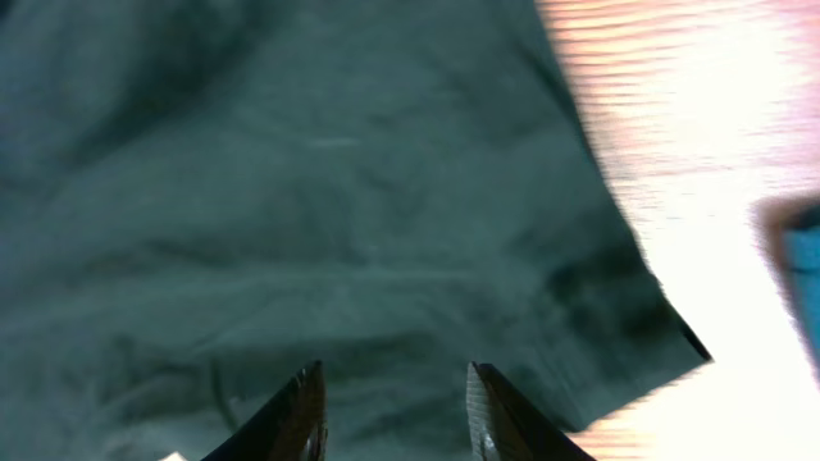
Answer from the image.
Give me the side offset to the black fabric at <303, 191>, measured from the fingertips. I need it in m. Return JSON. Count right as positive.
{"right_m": -0.04}
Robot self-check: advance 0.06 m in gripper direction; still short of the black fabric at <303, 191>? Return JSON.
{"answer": true}
